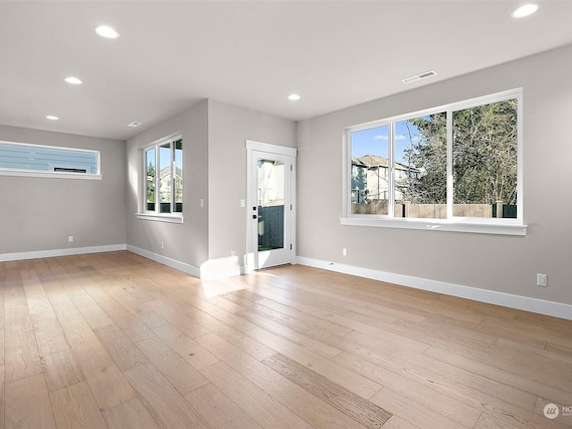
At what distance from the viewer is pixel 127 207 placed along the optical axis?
7.59 metres

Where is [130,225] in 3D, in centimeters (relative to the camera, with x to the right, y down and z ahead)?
(-377, 27, 743)

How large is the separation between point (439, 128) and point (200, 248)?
388 cm

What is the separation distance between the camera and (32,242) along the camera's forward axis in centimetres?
649

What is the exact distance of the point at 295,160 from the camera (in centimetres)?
572

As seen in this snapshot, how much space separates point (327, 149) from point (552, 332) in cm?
381

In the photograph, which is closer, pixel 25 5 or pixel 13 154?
pixel 25 5

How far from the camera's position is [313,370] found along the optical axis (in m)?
2.09

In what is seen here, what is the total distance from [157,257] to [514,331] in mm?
5770

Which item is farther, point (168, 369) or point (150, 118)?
point (150, 118)

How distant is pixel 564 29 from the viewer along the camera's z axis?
2.60 meters

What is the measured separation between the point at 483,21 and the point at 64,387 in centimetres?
416

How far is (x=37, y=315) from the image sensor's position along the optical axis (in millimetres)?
3203

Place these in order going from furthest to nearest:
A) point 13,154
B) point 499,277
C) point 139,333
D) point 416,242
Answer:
1. point 13,154
2. point 416,242
3. point 499,277
4. point 139,333

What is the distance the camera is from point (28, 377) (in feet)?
6.81

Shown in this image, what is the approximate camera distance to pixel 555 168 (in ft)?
9.71

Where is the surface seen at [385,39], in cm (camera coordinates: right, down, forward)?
(94, -165, 281)

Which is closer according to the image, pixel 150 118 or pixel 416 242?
pixel 416 242

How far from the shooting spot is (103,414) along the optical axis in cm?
169

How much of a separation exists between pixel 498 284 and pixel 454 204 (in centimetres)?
106

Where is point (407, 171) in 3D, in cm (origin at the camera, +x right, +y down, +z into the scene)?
(176, -62, 427)

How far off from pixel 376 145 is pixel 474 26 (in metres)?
2.16

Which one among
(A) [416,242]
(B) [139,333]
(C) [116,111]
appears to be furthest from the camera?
(C) [116,111]
